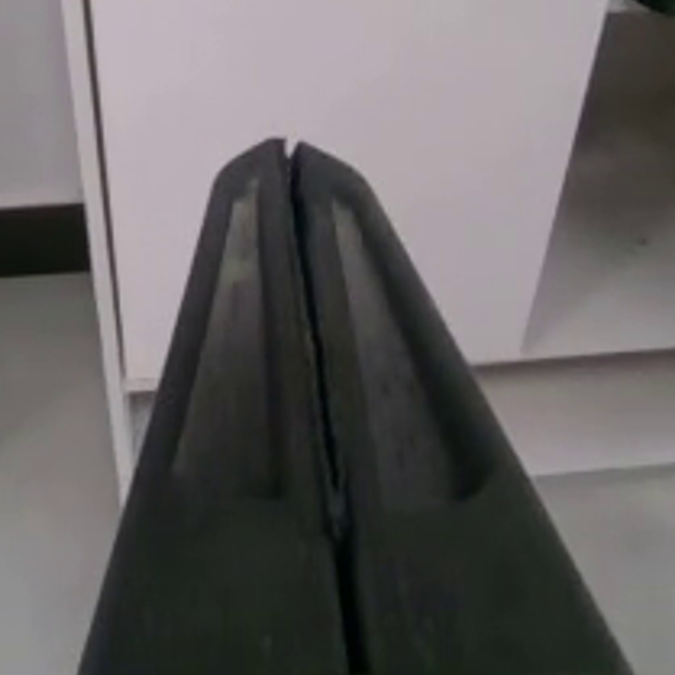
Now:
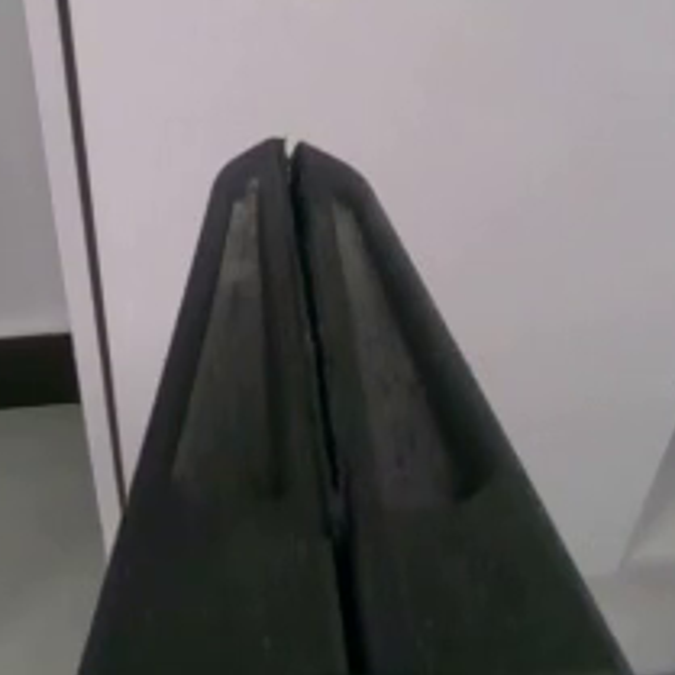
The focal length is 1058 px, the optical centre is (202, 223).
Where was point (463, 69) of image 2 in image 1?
out of view
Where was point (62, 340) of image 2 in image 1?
[72, 212]
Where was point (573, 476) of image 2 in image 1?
[479, 262]
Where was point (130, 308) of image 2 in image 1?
[122, 97]
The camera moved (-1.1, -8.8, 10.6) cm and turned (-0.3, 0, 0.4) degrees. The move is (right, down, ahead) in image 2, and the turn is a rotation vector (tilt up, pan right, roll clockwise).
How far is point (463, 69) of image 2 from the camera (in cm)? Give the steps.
Match in image 1: out of view, so can't triangulate
Depth ~ 30.3 cm
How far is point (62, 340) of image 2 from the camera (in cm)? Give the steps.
Match in image 1: (72, 212)
Lens distortion: small
With the camera's turn undone = (72, 212) rotated by (0.3, 0, -0.4) degrees = (72, 207)
Parallax in y = 207 - 340 = -133 px
Pixels from centre = 207 - 223 = -16 px
Depth = (focal length * move down - pixels from centre * move ahead) / parallax = (1058 * (-8.8) - (-16) * 10.6) / (-133) = (-9310.4 - (-169.6)) / (-133) = -9140.8 / (-133) = 68.7 cm
